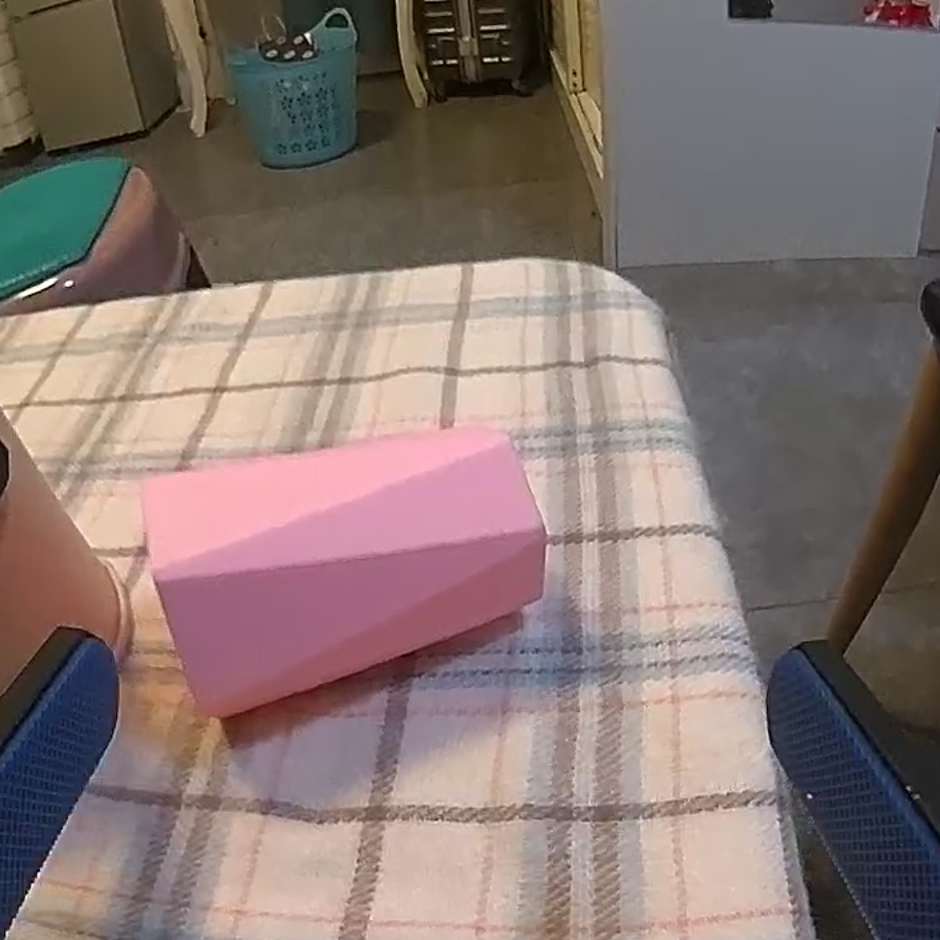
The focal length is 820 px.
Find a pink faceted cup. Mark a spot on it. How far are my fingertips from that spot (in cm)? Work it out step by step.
Where the fingertips would meet: pixel (452, 634), depth ≈ 12.9 cm
Pink faceted cup: pixel (348, 566), depth ≈ 18.8 cm
Forward = object depth - fingertip depth = 18.8 - 12.9 = 5.9 cm
Right of the fingertips ≈ -2.4 cm
Down from the fingertips ≈ 0.0 cm
Total distance = √(forward² + right² + down²) = √(5.9² + (-2.4)² + 0.0²) = 6.4 cm
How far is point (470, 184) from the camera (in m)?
1.827
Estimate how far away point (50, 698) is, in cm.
8.8
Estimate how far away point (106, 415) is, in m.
0.337
